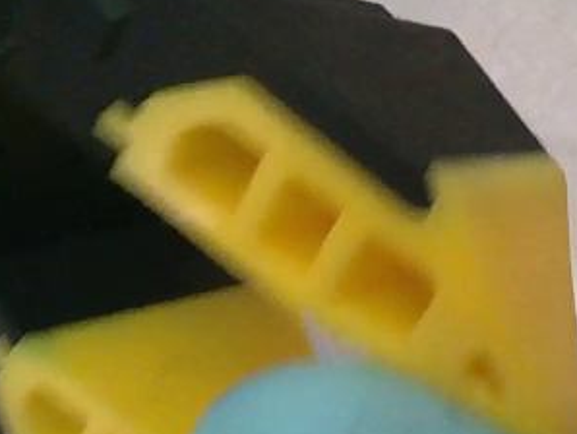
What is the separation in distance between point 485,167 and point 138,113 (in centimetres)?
4.0

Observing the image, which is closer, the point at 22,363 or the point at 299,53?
the point at 299,53

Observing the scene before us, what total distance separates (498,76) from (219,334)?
0.34 meters

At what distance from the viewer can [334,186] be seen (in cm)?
8.3

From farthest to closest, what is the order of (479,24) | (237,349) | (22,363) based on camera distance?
1. (479,24)
2. (237,349)
3. (22,363)

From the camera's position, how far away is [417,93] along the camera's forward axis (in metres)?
0.09

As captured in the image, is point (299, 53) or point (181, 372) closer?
point (299, 53)

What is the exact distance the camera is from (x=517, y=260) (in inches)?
3.34

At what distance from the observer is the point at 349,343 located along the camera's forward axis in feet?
0.29

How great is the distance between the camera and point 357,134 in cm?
8.0

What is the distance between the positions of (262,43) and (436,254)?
0.03 m

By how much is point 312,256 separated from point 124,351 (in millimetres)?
43

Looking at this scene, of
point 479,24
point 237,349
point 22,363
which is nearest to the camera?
point 22,363

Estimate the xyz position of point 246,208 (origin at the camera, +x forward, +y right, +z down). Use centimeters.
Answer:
(8.9, -0.5, -0.1)

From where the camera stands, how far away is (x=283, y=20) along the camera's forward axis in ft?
0.29

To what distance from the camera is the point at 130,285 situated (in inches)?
5.25

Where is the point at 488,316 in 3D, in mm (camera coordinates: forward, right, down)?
(81, 22, 11)

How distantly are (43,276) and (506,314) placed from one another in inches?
3.00

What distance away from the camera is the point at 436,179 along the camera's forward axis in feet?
0.26

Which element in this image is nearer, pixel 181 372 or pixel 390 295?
pixel 390 295

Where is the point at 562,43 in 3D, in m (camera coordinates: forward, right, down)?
(0.399, 0.148, -0.094)

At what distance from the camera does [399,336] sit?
0.09 meters
